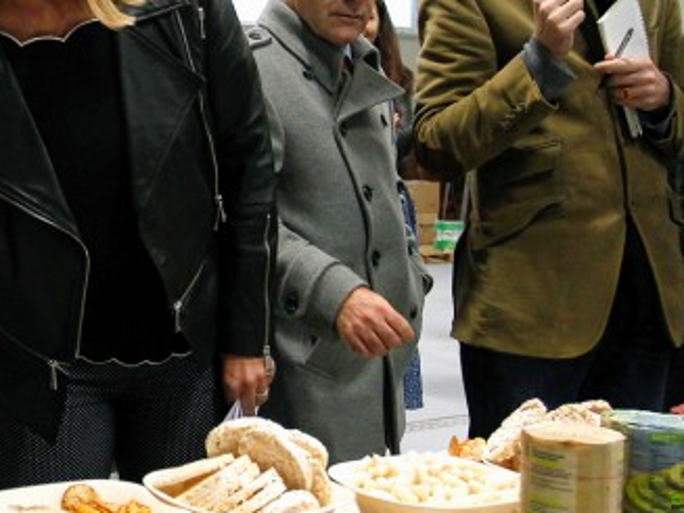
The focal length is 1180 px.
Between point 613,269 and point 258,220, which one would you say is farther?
point 613,269

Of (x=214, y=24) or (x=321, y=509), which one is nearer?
(x=321, y=509)

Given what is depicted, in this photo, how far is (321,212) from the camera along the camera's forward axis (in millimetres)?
2134

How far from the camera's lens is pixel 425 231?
10.8 meters

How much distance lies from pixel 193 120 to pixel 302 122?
608mm

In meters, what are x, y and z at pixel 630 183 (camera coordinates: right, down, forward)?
(0.49, -0.13, 2.16)

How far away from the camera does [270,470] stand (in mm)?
1251

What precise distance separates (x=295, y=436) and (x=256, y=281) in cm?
38

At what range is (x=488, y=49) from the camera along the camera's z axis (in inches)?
85.0

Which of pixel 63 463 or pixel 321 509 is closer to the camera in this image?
pixel 321 509

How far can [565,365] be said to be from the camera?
84.0 inches

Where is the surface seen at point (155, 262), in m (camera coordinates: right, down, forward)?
(-0.24, 0.01, 1.48)

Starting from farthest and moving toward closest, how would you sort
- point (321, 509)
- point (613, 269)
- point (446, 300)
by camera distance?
point (446, 300)
point (613, 269)
point (321, 509)

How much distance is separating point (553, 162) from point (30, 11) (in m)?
1.00

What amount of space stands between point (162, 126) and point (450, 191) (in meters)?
9.28

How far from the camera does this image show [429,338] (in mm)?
6980

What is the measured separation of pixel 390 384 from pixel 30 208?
3.25 feet

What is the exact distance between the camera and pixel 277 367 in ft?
7.02

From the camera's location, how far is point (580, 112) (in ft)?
7.03

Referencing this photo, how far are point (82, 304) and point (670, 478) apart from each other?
71 cm

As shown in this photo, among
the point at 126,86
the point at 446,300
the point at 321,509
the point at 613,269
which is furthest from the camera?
the point at 446,300

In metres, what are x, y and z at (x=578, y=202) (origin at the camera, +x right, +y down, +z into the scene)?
(0.40, -0.09, 2.12)

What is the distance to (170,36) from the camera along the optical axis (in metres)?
1.52
